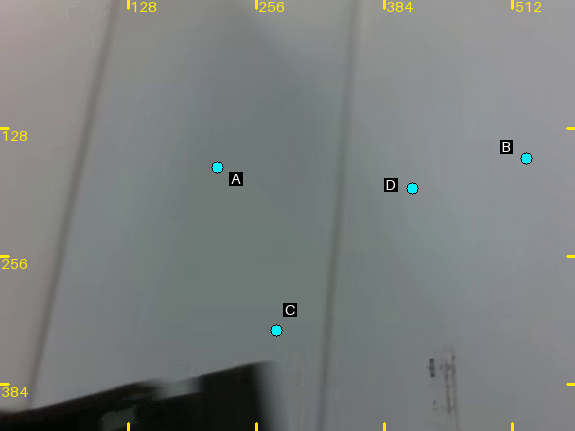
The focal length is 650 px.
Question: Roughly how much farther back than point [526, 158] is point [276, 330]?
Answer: About 8.0 centimeters

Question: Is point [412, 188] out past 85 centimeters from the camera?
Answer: No

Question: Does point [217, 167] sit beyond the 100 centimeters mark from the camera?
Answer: No

